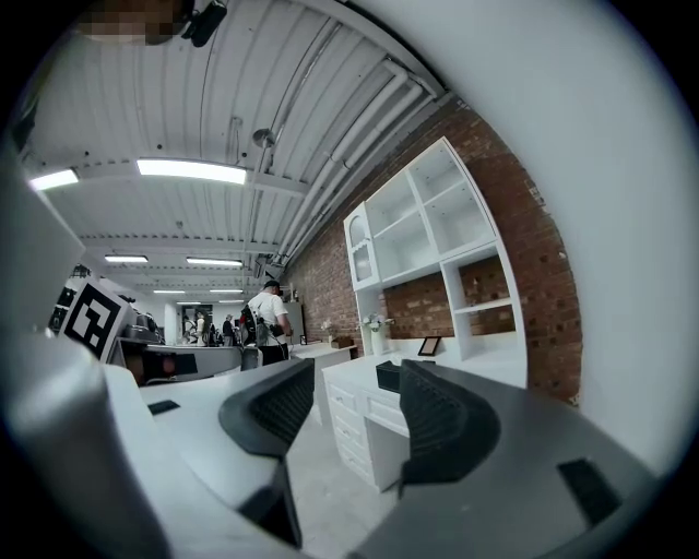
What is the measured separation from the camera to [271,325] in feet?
4.793

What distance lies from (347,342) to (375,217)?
1.275 meters

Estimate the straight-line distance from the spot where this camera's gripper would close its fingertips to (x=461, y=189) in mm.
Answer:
922

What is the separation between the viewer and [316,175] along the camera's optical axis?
6.173ft

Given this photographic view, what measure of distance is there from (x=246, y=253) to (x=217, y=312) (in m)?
1.717

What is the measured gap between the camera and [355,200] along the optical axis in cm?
179.7

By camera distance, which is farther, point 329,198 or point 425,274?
point 329,198

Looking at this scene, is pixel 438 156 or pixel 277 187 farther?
pixel 277 187

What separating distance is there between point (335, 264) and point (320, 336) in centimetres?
115.6

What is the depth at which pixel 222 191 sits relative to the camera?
5.733ft

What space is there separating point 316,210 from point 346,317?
1415 millimetres

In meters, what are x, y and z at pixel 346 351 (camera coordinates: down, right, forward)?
(0.731, -0.070, 1.637)

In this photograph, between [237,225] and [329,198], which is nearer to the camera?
[329,198]

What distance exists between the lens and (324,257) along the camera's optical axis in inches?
93.34

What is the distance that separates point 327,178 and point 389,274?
138.8cm

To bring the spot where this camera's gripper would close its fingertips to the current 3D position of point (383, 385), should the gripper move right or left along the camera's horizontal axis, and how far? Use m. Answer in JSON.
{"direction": "right", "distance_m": 0.123}

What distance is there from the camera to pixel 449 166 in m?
0.830

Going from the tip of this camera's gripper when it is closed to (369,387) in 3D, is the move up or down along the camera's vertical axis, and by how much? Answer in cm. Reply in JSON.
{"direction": "down", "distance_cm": 39.3}

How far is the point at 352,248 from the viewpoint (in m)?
1.282

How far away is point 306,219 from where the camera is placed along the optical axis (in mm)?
2324

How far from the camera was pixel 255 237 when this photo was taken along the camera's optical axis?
301.4cm

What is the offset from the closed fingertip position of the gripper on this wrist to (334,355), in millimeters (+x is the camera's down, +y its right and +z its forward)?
(683, -178, 1430)

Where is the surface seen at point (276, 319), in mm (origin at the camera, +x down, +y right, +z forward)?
(379, -750, 1509)

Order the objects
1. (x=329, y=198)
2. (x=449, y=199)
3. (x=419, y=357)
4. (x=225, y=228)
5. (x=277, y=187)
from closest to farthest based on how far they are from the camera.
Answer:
1. (x=449, y=199)
2. (x=419, y=357)
3. (x=277, y=187)
4. (x=329, y=198)
5. (x=225, y=228)

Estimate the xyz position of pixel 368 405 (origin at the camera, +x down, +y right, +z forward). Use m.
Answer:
(0.530, 0.064, 0.601)

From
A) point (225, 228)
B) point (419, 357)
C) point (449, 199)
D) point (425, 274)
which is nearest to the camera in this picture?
point (449, 199)

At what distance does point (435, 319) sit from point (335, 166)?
5.622 feet
